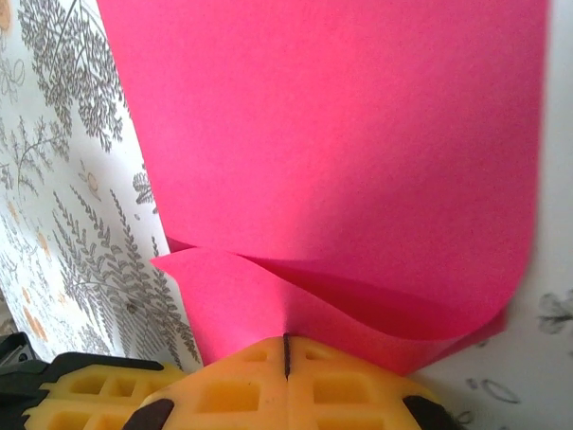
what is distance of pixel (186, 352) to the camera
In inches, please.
5.6 in.
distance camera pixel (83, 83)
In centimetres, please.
12.5 cm.
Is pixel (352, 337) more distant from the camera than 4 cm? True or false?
True.
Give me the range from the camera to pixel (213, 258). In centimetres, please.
10.3 cm.
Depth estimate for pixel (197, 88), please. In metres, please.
0.083 m.
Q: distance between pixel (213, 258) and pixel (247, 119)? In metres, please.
0.043 m.
